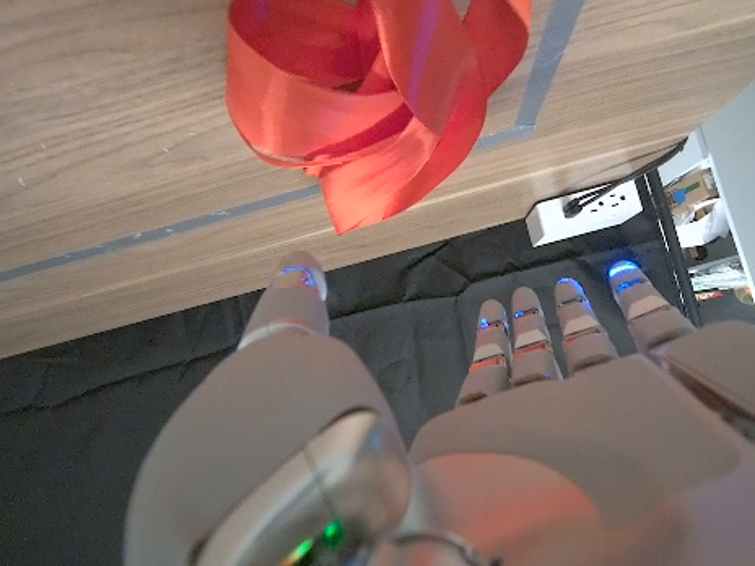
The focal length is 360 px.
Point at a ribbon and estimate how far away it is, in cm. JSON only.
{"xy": [373, 101], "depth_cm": 16.5}
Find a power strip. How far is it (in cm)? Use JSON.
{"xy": [589, 208], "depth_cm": 49.7}
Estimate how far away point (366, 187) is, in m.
0.23
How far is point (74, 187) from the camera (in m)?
0.23
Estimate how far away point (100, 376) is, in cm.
67.7
